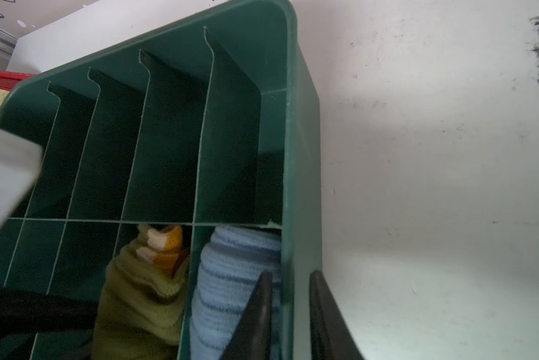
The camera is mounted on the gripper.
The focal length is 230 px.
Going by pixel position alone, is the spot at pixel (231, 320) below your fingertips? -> Yes.
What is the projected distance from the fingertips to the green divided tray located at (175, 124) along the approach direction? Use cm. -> The green divided tray is 11.7 centimetres ahead.
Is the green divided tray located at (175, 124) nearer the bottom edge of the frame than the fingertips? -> No.
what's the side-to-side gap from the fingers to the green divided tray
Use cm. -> From here, 9.1 centimetres to the left.
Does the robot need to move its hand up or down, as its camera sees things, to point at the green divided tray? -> Go up to aim at the green divided tray.
